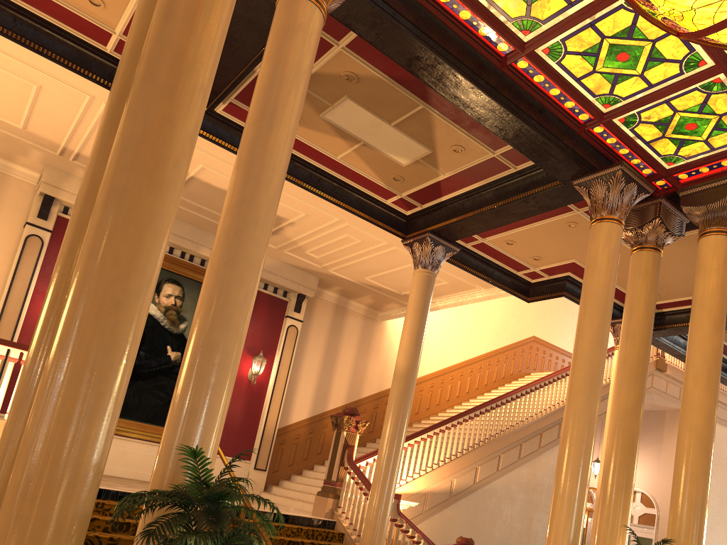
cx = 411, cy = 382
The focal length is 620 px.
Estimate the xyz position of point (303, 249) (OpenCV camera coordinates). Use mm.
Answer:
(-2118, -2551, 11833)

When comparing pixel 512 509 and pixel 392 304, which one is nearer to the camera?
pixel 512 509

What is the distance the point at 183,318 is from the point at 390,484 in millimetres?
5805

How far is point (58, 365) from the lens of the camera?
2673 mm

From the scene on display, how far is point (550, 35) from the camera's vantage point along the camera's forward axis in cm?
538

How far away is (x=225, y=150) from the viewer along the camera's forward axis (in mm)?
8679

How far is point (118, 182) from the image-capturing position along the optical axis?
2835mm

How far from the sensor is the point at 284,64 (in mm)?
4274

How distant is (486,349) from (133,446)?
378 inches

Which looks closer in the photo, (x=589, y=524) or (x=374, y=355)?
(x=374, y=355)

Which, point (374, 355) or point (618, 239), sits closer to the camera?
point (618, 239)

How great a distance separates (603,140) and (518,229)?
2499 mm

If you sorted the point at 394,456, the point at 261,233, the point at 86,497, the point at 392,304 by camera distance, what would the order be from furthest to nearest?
1. the point at 392,304
2. the point at 394,456
3. the point at 261,233
4. the point at 86,497

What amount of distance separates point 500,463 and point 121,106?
9.67 meters

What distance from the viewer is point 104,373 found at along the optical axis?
107 inches

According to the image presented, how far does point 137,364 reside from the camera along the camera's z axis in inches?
443

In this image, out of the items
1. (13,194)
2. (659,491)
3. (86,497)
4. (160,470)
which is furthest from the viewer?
(659,491)

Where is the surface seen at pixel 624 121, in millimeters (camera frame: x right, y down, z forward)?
(2159, -2699, 6387)

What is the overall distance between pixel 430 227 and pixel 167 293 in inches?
218

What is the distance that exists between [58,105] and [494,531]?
9896 mm

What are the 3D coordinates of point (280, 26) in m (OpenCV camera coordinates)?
(-0.96, -2.50, 4.34)

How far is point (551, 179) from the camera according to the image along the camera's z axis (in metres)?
7.36

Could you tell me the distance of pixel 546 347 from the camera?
18907 millimetres
